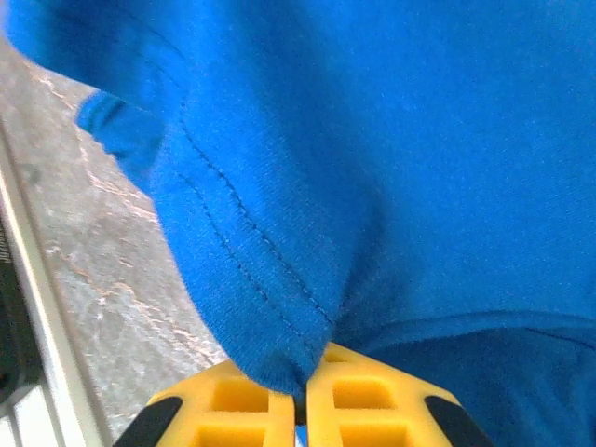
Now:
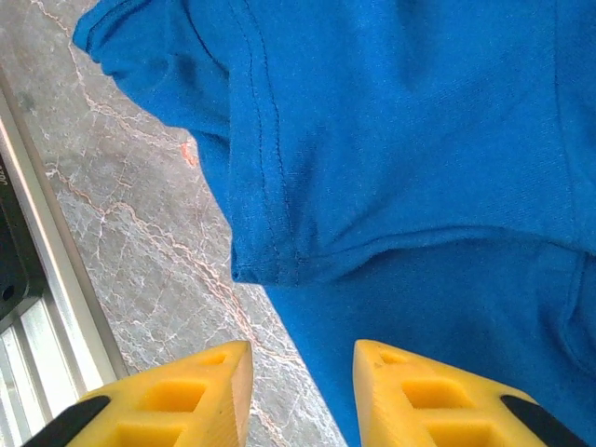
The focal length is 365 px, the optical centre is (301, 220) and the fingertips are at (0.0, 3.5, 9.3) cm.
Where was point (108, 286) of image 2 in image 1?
[106, 374]
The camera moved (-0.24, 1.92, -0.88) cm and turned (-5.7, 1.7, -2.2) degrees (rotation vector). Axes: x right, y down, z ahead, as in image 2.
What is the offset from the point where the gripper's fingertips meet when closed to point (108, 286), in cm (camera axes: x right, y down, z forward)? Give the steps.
In image 1: (106, 374)
Lens distortion: small
Corrected for the turn = (106, 374) rotated by (5.7, -1.7, 2.2) degrees = (94, 327)
Disparity in y = 327 - 286 = 41 px
Pixels from centre = 327 - 220 = 107 px
Depth = (focal length × move down - pixels from centre × move ahead) / disparity = (365 × 1.92 - 107 × (-0.88)) / 41 = (700.8 - (-94.16)) / 41 = 794.96 / 41 = 19.4 cm
Right of the camera = (x - centre x) × depth / focal length = (108 - 301) × 19.4 / 365 = -10.3 cm
Down from the camera = (y - centre y) × depth / focal length = (286 - 220) × 19.4 / 365 = 3.5 cm
Offset = (right, down, depth) - fingertips = (-10.3, 3.5, 19.4) - (0.0, 3.5, 9.3) = (-10.3, 0.0, 10.1) cm
Would closing now pinch that exact spot? no
